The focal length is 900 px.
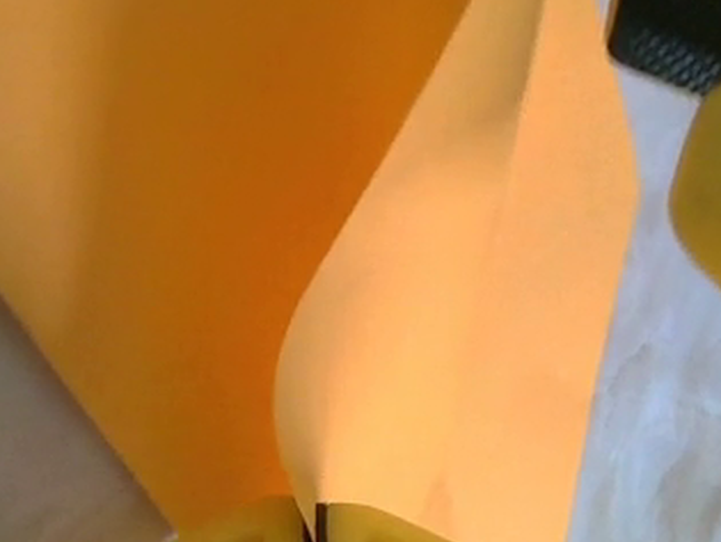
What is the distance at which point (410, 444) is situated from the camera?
0.132 m

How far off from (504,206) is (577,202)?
24 millimetres

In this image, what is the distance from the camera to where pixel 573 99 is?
0.483 ft

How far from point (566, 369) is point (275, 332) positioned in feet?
0.266

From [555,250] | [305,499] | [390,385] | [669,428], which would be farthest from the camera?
[669,428]

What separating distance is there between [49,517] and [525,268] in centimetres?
8.8

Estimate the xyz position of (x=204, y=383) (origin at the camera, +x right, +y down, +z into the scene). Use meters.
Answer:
(-0.017, 0.012, 0.097)

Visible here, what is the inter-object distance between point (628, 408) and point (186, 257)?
0.426 ft

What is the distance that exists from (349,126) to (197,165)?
23 millimetres

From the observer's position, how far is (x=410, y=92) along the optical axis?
4.43 inches

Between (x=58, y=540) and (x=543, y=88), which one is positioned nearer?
(x=58, y=540)

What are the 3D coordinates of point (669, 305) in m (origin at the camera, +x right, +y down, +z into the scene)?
(0.067, 0.007, 0.199)

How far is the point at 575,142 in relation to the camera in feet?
0.497

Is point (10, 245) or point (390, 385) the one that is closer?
point (10, 245)

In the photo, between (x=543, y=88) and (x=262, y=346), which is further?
(x=543, y=88)

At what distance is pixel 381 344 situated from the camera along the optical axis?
119mm

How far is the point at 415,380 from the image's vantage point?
0.129 m

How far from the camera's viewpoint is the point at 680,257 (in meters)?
0.198

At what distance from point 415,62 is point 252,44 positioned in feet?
0.090

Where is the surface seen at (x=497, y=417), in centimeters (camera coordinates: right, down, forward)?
(2.3, 2.4, 15.2)

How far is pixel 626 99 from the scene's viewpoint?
0.162 metres

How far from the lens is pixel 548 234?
152mm

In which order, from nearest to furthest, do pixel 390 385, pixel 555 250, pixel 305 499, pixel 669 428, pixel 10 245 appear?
pixel 10 245 → pixel 305 499 → pixel 390 385 → pixel 555 250 → pixel 669 428
